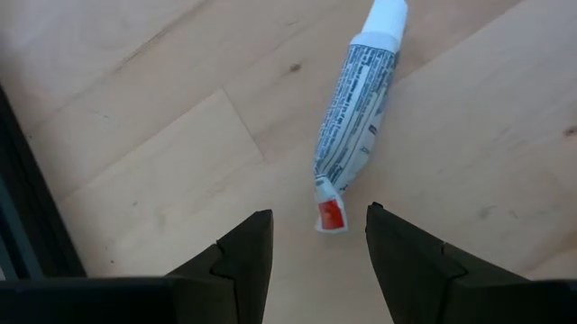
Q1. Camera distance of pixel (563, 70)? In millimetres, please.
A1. 119 mm

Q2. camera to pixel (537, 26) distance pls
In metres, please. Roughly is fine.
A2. 0.12 m

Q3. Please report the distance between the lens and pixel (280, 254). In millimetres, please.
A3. 134 mm

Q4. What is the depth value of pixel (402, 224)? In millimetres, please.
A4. 88 mm

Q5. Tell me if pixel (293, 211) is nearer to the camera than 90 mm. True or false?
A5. false

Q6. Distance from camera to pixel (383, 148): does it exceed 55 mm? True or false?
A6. true

